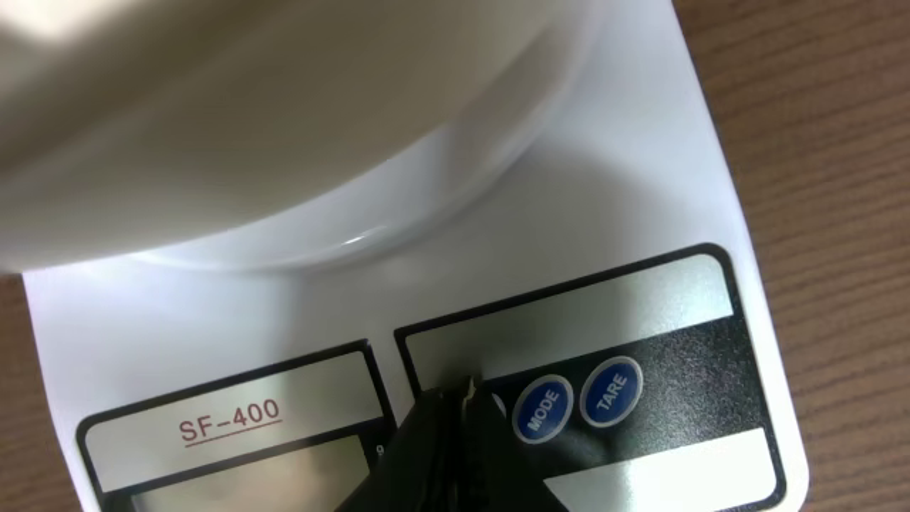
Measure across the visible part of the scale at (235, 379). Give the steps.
Actual span ~ 15.0 cm
Opposite edges: (54, 420), (750, 243)
Span in the image = sqrt((750 - 54)**2 + (420 - 243)**2) = 718 px
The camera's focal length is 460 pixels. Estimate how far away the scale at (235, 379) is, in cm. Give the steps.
Depth = focal length * actual span / span in the image = 460 * 15.0 / 718 = 9.6 cm
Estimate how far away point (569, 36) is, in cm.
9.1
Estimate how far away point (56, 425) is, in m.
0.100
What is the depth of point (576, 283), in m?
0.091
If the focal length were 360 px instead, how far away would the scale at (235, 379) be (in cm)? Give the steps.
Depth = focal length * actual span / span in the image = 360 * 15.0 / 718 = 7.5 cm
